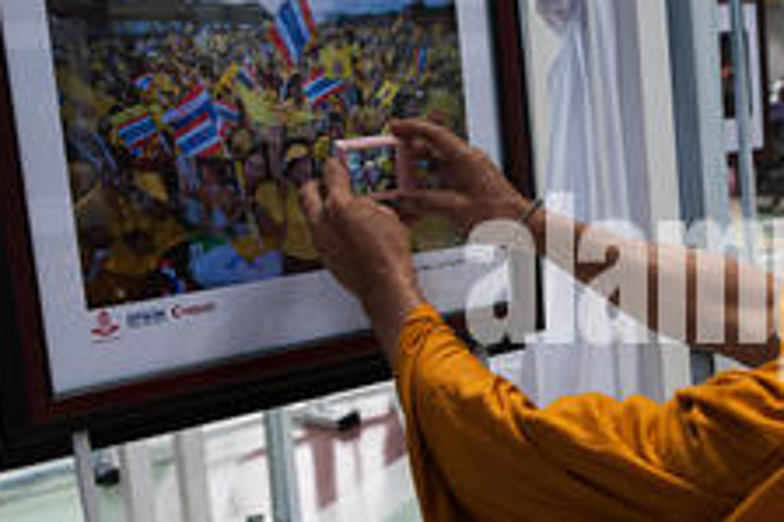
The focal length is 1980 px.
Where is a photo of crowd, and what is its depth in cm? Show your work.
Pixel: (236, 120)
Endpoints: (71, 194), (456, 22)
Size in pixels = √((456 − 71)² + (194 − 22)²) = 422 px
True size ≈ 39.1 cm
Depth = focal length × true size / size in pixels = 1980 × 39.1 / 422 = 183.5 cm
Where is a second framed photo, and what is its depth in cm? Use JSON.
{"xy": [194, 138], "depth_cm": 182.5}
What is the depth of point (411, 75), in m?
1.968
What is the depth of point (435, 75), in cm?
198.9
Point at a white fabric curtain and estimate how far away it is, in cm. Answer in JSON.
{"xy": [575, 131], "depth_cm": 233.4}
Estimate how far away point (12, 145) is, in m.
1.693
